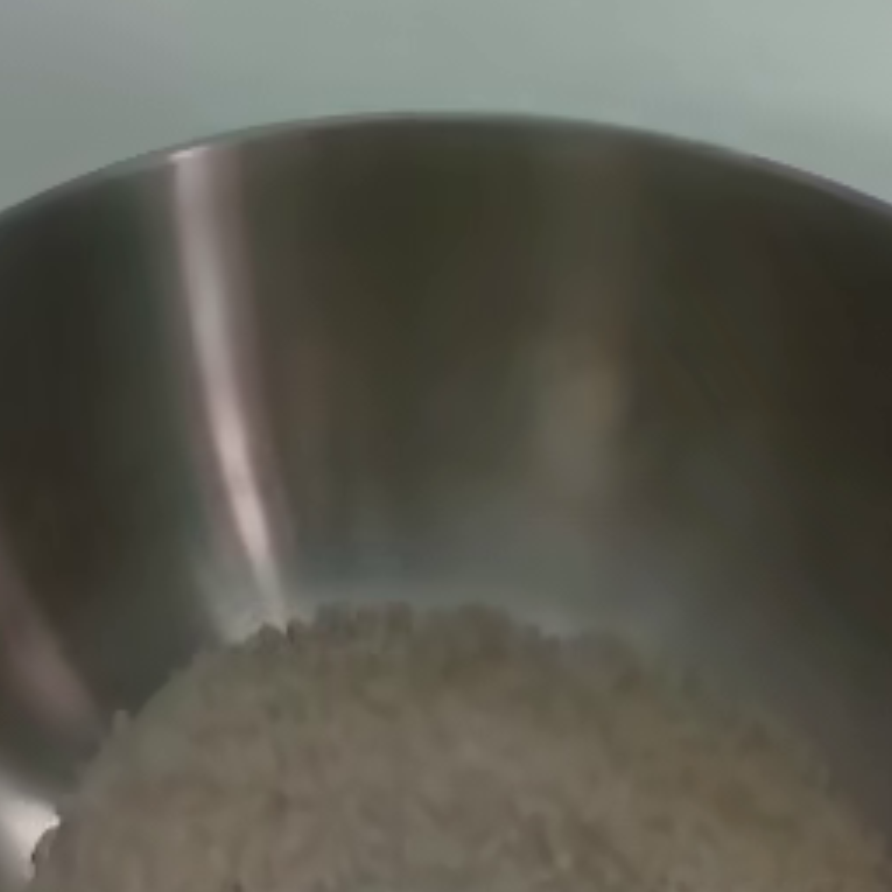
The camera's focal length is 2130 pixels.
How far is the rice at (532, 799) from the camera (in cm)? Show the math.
True span ≈ 12.7 cm
Edge pixels: (71, 799), (837, 799)
Span in the image = 837 - 71 = 766 px
Distance from the camera = focal length × true span / span in the image = 2130 × 12.7 / 766 = 35.3 cm
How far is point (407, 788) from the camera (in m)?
0.36
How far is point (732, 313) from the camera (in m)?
0.38
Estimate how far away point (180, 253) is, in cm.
37.7
